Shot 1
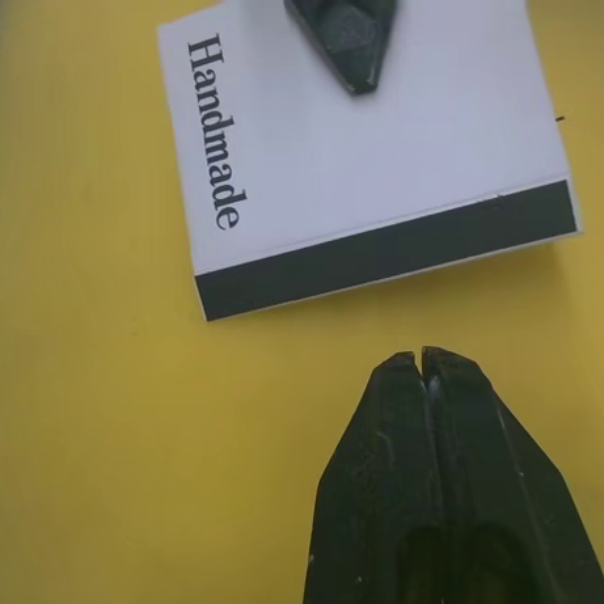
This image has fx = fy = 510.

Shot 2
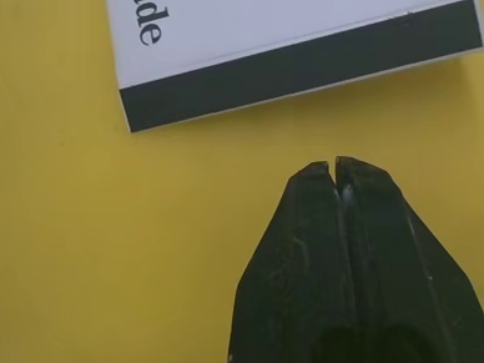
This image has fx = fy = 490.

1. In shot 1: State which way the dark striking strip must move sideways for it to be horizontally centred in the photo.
left
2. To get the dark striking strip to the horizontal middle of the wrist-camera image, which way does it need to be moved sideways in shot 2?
left
